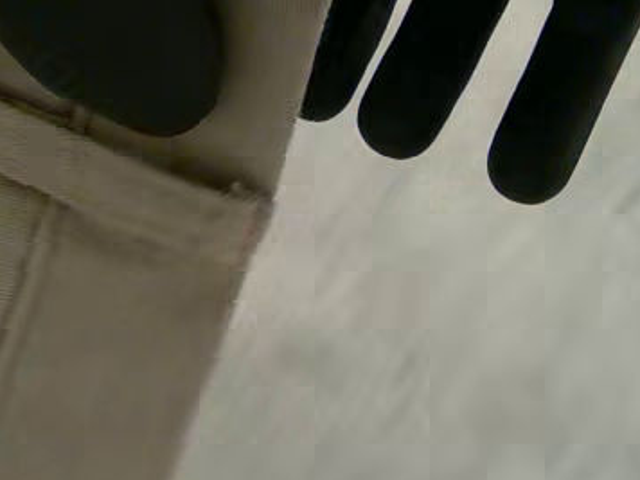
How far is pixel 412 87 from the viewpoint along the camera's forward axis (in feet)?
0.44

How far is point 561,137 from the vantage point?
12.7 centimetres

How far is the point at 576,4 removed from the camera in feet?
0.40

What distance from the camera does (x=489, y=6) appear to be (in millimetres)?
132

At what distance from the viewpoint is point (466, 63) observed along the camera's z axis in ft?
0.45
